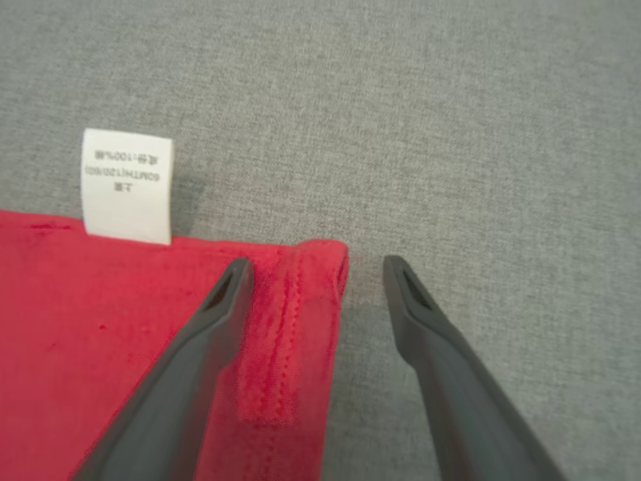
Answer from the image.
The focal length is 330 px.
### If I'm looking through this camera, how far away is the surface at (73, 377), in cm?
9.4 cm

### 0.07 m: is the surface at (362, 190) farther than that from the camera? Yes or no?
yes

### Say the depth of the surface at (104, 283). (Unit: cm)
10.1 cm

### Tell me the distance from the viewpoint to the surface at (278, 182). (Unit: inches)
4.4 in

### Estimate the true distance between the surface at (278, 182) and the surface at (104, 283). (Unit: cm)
6.6 cm

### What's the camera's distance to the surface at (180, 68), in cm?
12.3 cm

